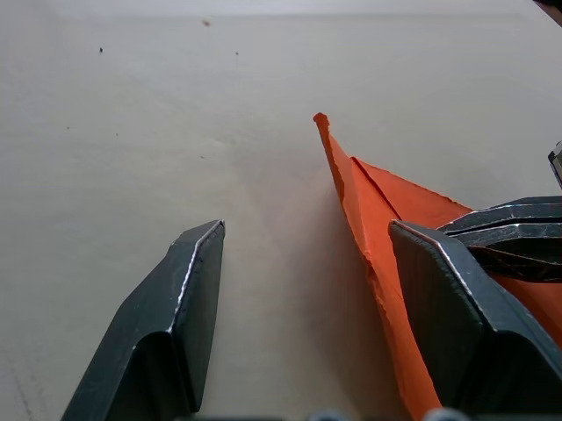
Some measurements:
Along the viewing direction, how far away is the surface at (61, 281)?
9.2 cm

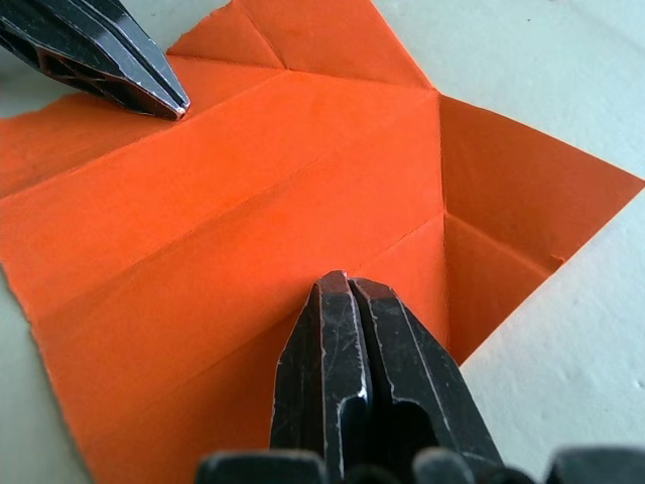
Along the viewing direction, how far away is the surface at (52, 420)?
9.0 cm

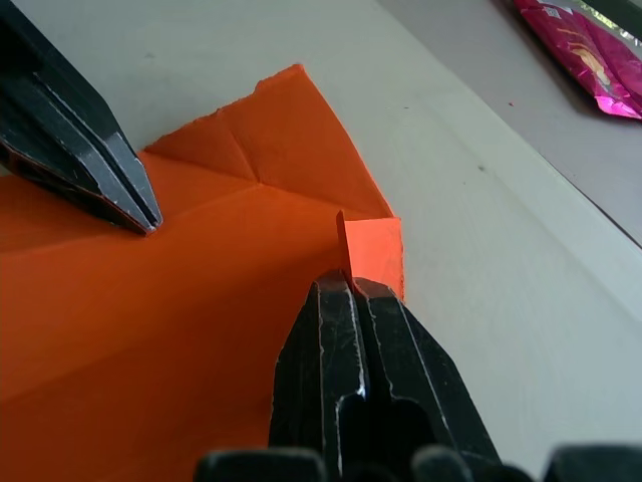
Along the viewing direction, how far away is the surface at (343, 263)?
10.1 cm

